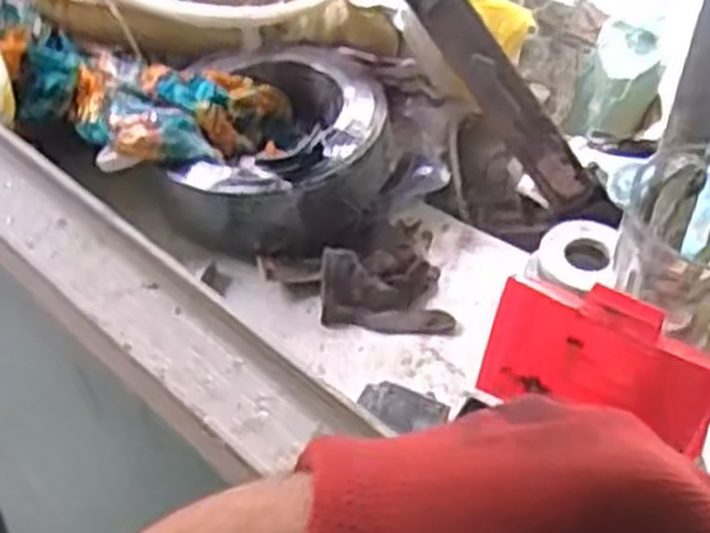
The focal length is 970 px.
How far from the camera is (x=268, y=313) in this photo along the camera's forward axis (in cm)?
101.4

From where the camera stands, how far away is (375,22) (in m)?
1.12

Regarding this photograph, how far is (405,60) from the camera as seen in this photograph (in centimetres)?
112.9

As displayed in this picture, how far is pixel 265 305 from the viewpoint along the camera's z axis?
40.23 inches

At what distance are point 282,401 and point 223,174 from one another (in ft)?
2.34

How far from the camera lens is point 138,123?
1.05 meters

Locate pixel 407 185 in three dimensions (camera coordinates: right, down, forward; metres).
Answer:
(0.060, -0.091, 1.125)

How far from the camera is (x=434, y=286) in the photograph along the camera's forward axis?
1.04 m

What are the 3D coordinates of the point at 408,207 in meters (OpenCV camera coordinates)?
(0.061, -0.066, 1.115)

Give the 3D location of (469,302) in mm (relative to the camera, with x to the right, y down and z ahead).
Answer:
(123, 40, 1039)

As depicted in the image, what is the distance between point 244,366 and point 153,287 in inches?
2.46

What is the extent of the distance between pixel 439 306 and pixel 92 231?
0.64 meters

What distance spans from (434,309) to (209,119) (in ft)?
1.07

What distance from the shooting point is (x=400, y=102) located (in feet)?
3.85

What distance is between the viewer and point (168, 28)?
3.944 ft

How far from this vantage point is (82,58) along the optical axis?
45.59 inches
